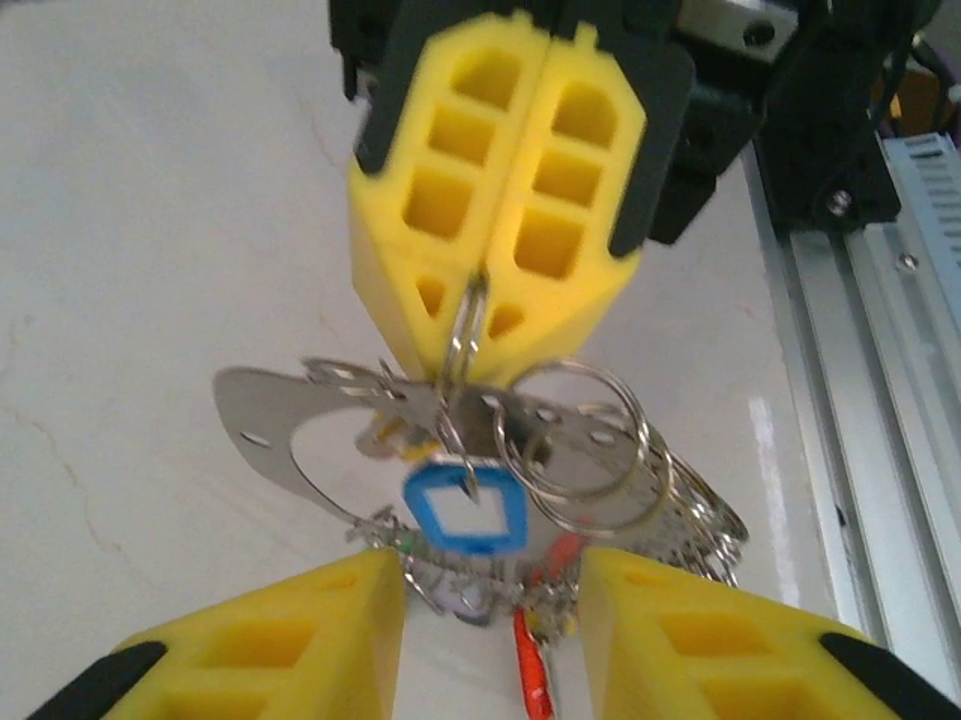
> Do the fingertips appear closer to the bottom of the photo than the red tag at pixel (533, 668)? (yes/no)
No
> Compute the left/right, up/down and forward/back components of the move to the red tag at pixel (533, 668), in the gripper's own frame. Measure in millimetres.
19 millimetres right, 148 millimetres down and 94 millimetres forward
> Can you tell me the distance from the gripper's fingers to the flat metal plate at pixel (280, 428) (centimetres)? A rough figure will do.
5 centimetres
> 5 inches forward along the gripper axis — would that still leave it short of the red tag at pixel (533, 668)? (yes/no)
No
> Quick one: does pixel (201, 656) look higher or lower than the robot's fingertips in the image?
Lower
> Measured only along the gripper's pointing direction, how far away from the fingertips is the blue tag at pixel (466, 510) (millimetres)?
25 millimetres
